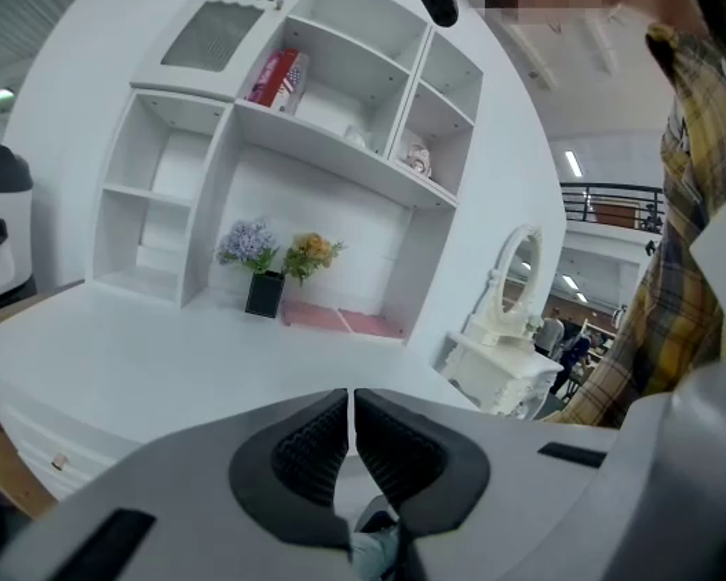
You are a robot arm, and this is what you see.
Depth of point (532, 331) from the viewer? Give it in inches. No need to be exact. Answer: Roughly 58 in from the viewpoint.
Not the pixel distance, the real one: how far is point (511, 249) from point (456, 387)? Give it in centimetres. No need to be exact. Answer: Around 87 cm.
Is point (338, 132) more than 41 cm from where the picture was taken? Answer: Yes.
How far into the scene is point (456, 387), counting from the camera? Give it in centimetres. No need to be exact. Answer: About 102 cm from the camera.
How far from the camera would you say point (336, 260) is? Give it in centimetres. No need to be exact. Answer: Somewhere near 75 cm.
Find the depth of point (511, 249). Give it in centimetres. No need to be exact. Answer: About 114 cm from the camera.
